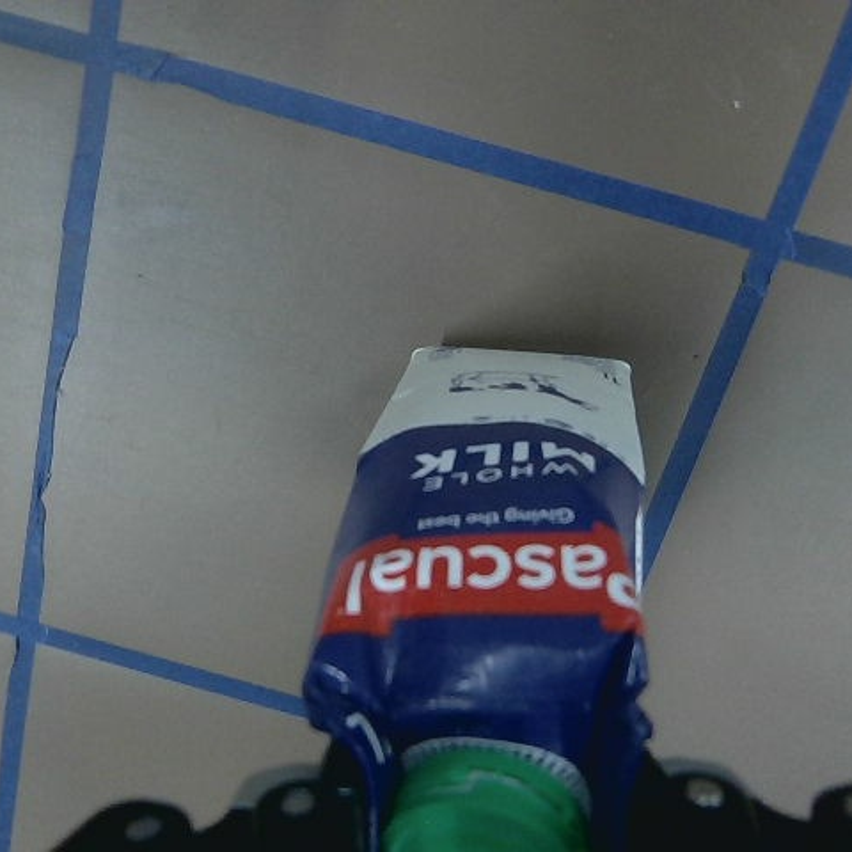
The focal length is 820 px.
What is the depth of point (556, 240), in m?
0.29
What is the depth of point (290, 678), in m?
0.36
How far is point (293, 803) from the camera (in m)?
0.11
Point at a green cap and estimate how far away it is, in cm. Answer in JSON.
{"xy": [473, 794], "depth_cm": 11.8}
